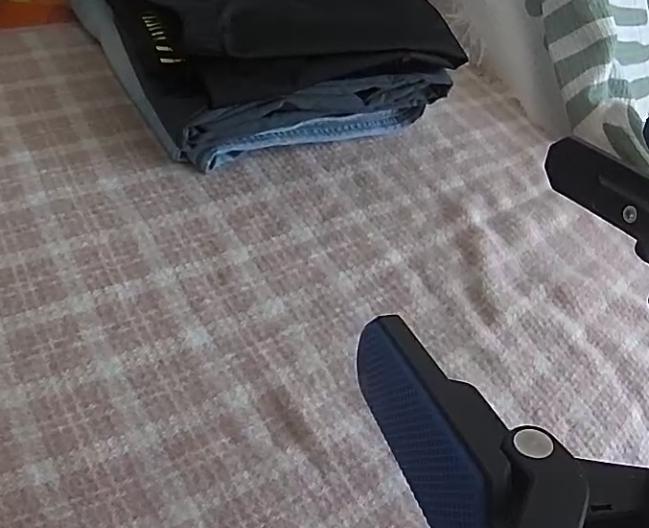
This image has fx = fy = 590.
Input: Say the depth of the point at (562, 200). Reply in plain English.
Output: Maybe 19.7 inches.
Input: Which of these two is further from the camera: the checked blanket seen at (57, 241), the point at (414, 295)? Reply in plain English.
Output: The farther one is the point at (414, 295).
Input: The point at (493, 363) is less than 6 inches from camera, true?
Output: no
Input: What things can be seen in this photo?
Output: Folded clothes, plaid fabric, striped fabric, gripper fingers
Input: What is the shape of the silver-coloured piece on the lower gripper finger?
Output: It is round, looking like a slightly flattened oval from this angle.
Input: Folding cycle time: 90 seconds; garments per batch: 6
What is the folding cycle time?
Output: 90 seconds
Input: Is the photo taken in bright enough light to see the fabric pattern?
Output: Yes, it's bright enough
